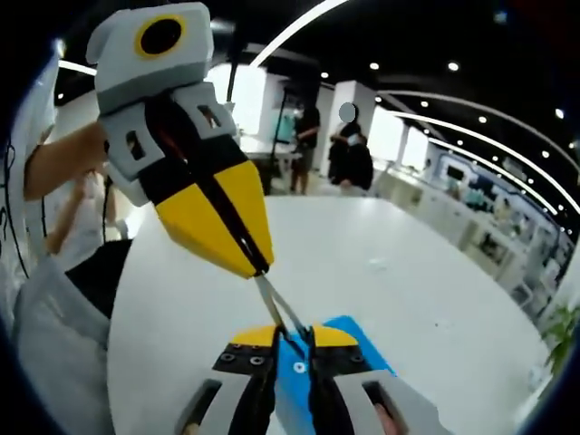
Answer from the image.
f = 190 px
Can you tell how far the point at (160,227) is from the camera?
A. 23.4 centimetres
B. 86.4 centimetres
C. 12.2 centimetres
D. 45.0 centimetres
D
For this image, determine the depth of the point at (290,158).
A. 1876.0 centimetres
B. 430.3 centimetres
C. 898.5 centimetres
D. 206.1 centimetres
D
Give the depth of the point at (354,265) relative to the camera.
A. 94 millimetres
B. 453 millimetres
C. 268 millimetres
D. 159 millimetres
B
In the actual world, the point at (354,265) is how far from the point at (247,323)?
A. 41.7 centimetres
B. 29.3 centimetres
B
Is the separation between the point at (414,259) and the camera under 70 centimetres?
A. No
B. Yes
B
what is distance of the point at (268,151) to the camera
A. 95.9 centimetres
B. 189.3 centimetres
B
